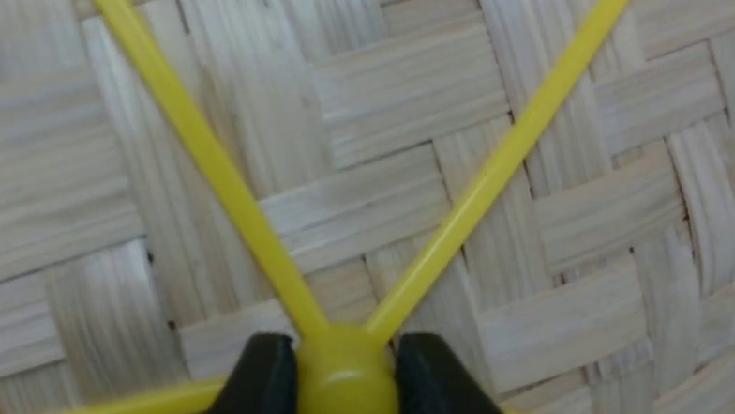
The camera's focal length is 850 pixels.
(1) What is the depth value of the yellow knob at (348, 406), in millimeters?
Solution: Roughly 108mm
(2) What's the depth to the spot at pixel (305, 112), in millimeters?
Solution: Roughly 117mm
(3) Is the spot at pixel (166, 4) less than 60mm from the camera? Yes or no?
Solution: No
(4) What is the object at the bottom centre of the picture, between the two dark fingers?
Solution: It is a rounded yellow piece, like a knob or hub, with thin yellow rods coming out of it.
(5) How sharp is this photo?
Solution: It is a bit soft and blurry, especially near the bottom edge.
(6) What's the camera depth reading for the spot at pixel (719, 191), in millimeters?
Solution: Roughly 137mm
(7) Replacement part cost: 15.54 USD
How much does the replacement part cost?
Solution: 15.54 USD
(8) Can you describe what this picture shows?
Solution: A rounded yellow piece with thin yellow rods sits between two dark gripper fingers, in front of a pale woven surface made of flat strips.
